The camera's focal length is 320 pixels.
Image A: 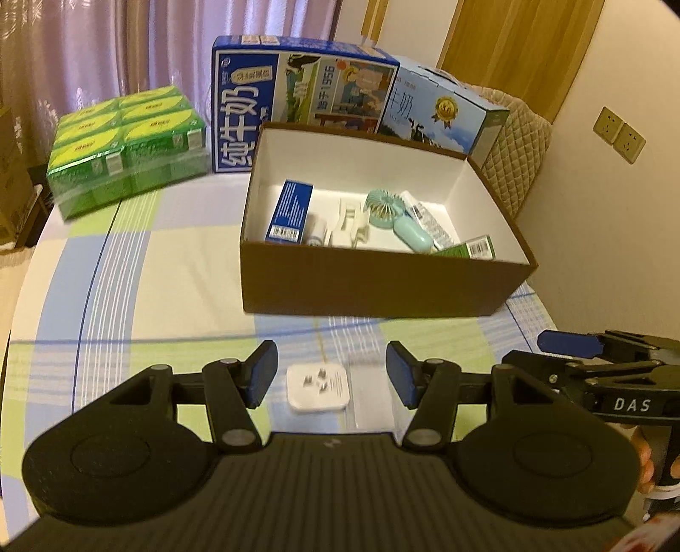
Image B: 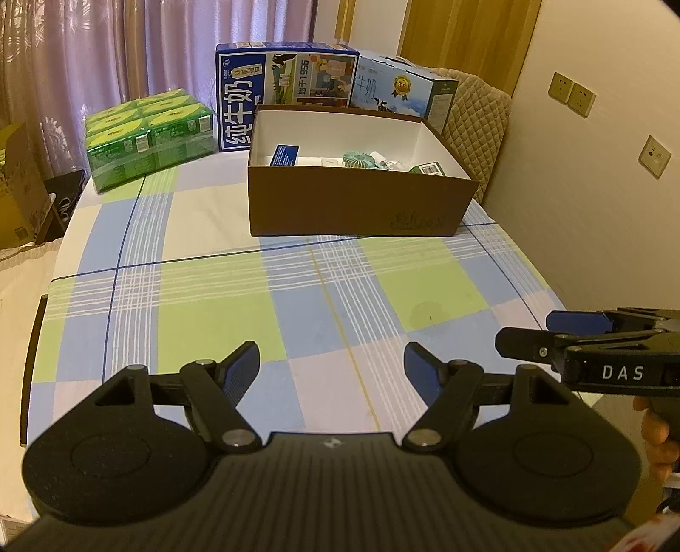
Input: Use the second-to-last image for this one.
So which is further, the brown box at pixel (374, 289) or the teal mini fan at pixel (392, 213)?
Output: teal mini fan
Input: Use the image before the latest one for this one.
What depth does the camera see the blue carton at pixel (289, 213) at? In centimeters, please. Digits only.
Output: 37.2
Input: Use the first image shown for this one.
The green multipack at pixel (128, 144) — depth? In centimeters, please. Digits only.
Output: 36.2
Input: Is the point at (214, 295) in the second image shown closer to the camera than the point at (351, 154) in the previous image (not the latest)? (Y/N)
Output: Y
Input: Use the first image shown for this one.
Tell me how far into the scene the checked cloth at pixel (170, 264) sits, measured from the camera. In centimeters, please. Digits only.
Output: 36.9
